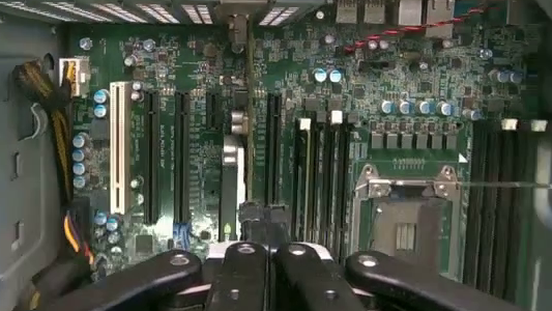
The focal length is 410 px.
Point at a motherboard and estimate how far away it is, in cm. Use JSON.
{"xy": [318, 118], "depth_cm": 26.3}
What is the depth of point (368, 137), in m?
0.280
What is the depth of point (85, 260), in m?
0.229
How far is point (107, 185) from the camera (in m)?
0.277
